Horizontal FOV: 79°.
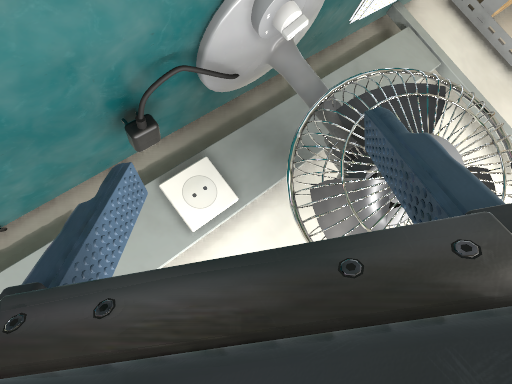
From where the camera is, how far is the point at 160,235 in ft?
1.419

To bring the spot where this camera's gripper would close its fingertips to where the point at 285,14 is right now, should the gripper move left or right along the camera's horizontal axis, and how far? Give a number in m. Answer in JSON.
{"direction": "right", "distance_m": 0.035}

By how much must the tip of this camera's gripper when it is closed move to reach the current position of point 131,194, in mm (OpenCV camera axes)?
(-54, 19, -6)

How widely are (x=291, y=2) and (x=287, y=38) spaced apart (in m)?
0.035

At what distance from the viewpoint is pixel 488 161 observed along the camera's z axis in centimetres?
69.3

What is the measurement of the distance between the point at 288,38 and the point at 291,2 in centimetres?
3.5

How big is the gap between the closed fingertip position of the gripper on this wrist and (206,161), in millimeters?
328

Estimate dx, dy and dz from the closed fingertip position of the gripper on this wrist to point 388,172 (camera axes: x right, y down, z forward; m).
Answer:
(0.056, 0.010, -0.030)

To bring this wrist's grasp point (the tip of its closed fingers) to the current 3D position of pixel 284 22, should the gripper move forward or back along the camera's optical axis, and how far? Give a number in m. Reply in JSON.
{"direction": "forward", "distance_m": 0.183}

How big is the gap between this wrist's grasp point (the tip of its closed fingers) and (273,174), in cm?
35.1

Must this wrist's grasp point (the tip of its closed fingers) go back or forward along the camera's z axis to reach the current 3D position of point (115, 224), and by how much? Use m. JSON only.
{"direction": "back", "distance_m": 0.024}

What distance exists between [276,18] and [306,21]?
3.3 cm

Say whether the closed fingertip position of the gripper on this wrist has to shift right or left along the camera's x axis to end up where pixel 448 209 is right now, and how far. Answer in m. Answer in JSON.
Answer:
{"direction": "right", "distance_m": 0.055}

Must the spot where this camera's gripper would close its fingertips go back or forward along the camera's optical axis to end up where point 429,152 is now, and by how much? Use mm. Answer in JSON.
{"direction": "back", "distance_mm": 49}

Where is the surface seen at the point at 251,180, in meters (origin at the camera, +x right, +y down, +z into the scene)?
(-0.007, -0.018, 0.489)

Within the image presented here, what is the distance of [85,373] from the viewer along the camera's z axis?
5.4 cm

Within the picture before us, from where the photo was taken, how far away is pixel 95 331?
2.38 inches

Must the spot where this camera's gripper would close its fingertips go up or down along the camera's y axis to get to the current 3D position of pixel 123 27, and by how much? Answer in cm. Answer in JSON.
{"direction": "up", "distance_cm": 12.4}

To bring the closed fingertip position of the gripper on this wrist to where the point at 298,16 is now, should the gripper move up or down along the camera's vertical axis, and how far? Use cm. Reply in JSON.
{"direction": "up", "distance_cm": 17.4}

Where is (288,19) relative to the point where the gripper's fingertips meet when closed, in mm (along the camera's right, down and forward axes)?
(39, -166, 181)
